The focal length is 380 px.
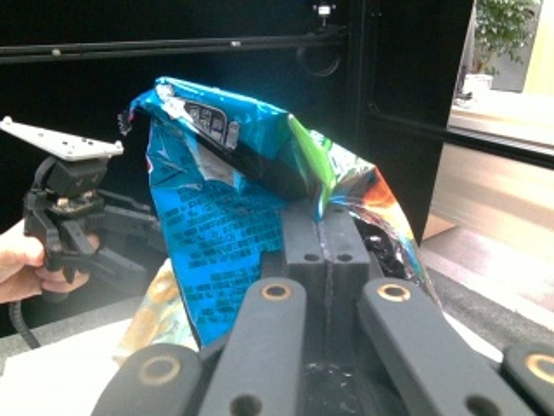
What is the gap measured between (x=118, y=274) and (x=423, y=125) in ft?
3.825

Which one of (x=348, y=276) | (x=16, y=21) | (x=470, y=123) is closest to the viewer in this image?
(x=348, y=276)

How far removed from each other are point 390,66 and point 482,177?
58.6 cm

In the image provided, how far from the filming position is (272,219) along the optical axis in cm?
11.6

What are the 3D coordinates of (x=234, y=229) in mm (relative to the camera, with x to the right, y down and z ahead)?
(-13, 7, 119)

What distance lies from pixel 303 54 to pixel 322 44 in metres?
0.079

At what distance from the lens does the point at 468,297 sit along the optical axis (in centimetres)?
157.4

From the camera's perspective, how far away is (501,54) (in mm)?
3853

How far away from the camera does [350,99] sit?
1.452 m

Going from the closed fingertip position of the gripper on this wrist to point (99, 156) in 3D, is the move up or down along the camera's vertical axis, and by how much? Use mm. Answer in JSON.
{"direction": "up", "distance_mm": 53}

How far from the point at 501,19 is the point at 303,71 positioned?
3.407 meters

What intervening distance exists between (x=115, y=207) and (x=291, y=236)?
1.053 ft

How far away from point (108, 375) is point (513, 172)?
146.4cm

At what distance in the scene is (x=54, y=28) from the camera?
104.1 centimetres

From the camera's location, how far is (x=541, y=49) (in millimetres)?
3454

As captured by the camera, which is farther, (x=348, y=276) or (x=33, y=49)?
(x=33, y=49)

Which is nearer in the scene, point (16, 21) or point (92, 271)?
point (92, 271)

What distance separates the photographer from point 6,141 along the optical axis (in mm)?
1073

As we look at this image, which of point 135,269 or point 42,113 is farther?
point 42,113

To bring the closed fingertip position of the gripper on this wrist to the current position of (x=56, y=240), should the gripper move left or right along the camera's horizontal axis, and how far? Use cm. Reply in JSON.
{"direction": "left", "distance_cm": 18.2}

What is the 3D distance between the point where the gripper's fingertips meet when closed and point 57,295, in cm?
36.2

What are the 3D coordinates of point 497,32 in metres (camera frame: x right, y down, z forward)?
(2.245, -1.789, 3.783)

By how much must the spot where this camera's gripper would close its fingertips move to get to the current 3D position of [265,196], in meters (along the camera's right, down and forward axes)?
(-0.013, -0.010, 0.001)

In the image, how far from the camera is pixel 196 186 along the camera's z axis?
117 millimetres

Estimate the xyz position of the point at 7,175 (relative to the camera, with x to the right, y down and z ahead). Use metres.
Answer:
(-0.796, -0.095, 1.106)

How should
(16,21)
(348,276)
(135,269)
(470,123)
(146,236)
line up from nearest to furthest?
(348,276) < (135,269) < (146,236) < (16,21) < (470,123)

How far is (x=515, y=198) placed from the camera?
4.594 feet
